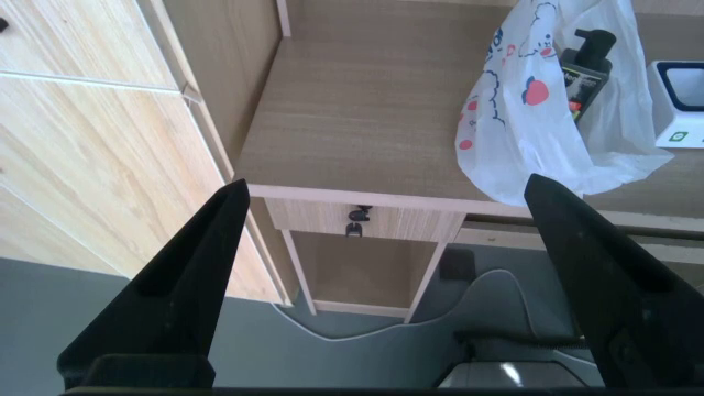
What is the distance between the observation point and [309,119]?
545 mm

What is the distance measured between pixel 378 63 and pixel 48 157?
0.540m

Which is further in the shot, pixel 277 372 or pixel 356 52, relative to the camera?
pixel 277 372

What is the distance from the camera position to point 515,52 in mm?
409

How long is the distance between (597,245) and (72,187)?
2.508 ft

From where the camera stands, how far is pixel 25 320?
3.692 feet

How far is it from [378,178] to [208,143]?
23.0 centimetres

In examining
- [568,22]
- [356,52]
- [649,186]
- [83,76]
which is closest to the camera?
[83,76]

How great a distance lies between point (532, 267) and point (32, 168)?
4.196 feet

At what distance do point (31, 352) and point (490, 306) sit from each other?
1.350 meters

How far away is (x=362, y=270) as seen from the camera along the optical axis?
3.448 ft

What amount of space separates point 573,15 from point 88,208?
0.875 metres

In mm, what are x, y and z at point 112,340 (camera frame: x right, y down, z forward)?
(-46, 26, 72)

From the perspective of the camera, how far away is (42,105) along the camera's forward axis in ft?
1.525

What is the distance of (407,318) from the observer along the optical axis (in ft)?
3.418

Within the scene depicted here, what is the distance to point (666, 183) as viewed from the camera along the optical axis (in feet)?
1.597

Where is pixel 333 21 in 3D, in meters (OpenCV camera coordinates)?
(-0.027, -0.351, 0.693)

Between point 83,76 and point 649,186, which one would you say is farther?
point 649,186

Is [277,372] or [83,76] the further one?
[277,372]

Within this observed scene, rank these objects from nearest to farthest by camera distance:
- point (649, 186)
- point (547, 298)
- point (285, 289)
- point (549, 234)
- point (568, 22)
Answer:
point (549, 234) → point (649, 186) → point (568, 22) → point (285, 289) → point (547, 298)

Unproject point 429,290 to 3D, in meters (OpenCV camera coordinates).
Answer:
(0.251, 0.260, 1.142)

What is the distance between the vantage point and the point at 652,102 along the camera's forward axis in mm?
510

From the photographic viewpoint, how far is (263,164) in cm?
49.7
